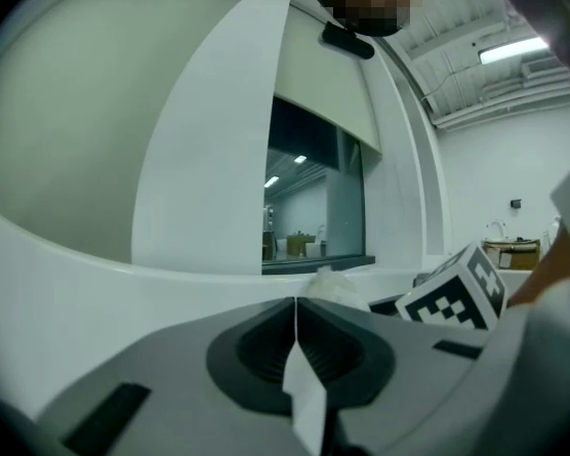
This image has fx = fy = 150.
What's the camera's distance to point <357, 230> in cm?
97.8 cm.
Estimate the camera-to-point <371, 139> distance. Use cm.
75.0 cm.
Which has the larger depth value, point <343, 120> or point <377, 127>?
Point <377, 127>.
